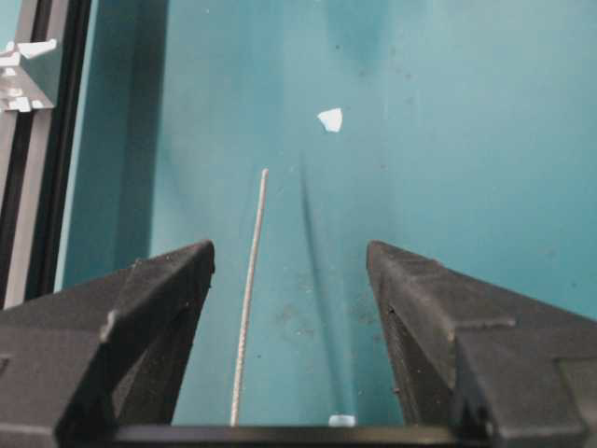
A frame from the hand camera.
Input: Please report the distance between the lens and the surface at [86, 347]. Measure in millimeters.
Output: Estimated at 78 millimeters.
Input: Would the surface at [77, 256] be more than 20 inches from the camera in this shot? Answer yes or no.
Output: no
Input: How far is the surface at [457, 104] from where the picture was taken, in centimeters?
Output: Roughly 25.1 centimeters from the viewpoint.
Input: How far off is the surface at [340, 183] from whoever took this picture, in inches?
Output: Roughly 9.5 inches from the viewpoint.
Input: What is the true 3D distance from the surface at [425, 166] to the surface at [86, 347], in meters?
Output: 0.187 meters
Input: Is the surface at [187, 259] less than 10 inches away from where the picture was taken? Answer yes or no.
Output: yes
